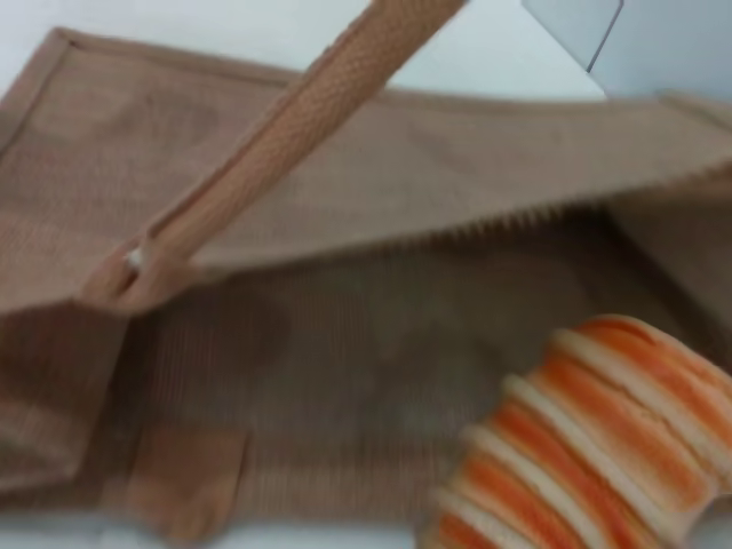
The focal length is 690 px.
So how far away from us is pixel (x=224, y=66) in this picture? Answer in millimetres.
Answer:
346 mm
